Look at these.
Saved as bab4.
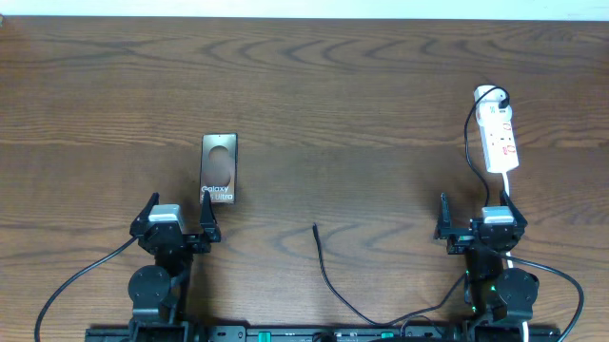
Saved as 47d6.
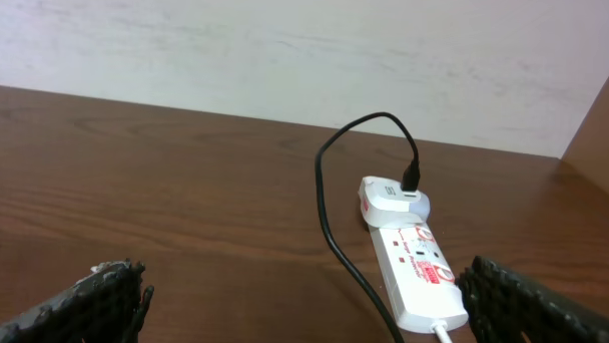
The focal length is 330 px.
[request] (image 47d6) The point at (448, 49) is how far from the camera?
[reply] 54.7 cm
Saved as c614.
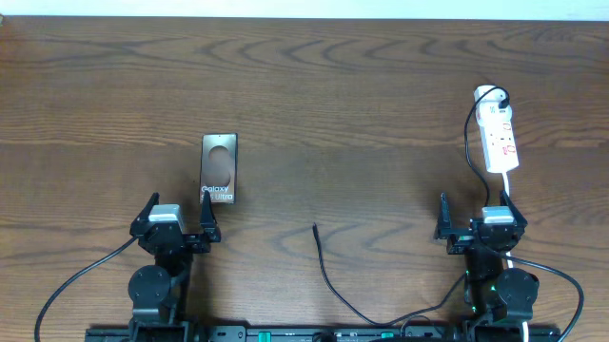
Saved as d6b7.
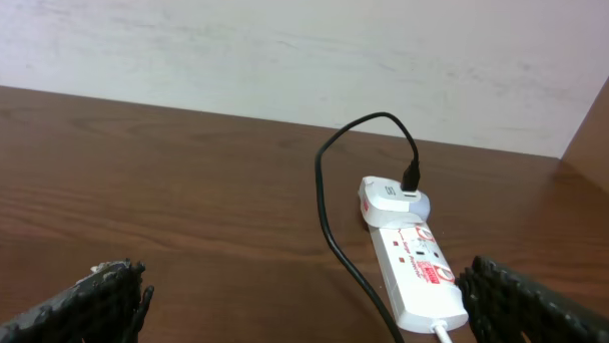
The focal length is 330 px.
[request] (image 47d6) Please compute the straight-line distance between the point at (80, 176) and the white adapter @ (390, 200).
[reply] 36.9 cm
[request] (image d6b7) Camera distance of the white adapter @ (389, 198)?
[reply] 34.2 cm
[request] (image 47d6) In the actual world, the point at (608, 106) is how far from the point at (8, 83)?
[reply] 106.1 cm
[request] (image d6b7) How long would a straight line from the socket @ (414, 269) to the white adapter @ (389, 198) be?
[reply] 7.6 cm
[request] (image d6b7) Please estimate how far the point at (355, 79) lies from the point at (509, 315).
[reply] 54.1 cm
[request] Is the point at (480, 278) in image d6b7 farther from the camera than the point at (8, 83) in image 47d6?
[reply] no
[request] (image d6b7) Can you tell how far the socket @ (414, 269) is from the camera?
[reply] 30.0 cm
